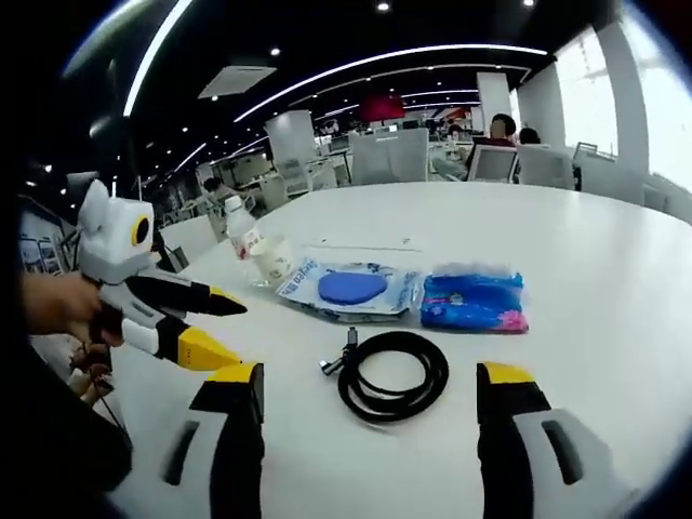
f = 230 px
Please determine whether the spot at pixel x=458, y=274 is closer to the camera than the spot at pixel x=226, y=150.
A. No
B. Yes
B

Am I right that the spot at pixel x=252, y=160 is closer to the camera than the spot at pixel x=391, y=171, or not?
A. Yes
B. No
B

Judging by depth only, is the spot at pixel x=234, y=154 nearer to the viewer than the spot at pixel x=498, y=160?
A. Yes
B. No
B

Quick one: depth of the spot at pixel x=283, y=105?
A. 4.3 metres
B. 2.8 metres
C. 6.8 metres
A

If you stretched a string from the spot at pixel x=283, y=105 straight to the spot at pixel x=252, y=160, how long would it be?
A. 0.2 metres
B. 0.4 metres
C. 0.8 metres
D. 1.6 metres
D

